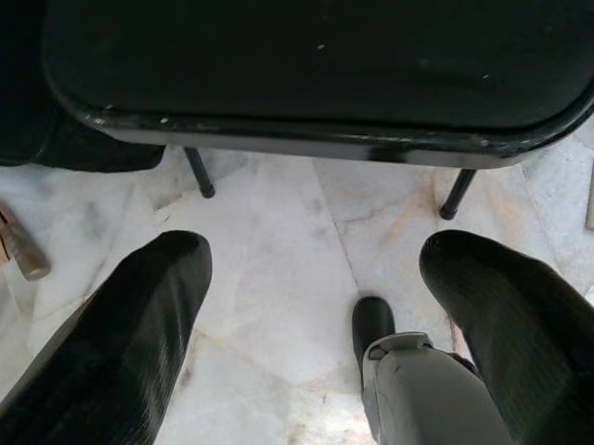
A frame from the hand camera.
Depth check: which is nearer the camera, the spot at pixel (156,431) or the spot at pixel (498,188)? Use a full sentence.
Of the spot at pixel (156,431) and the spot at pixel (498,188), the one in front from the camera's view is the spot at pixel (156,431).
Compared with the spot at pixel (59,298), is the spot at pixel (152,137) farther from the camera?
no
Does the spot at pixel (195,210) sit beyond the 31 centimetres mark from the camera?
yes
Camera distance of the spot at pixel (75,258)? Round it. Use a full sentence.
The camera is separated from the spot at pixel (75,258) by 72 centimetres.
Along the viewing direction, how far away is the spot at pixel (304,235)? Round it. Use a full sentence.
Measured from the camera, the spot at pixel (304,235) is 65 centimetres away.
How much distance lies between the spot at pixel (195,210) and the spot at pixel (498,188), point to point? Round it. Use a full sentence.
The vector from the spot at pixel (195,210) to the spot at pixel (498,188) has a length of 53 centimetres.
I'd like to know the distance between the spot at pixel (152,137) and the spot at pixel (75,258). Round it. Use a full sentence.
A straight line from the spot at pixel (152,137) to the spot at pixel (75,258) would be 57 centimetres long.
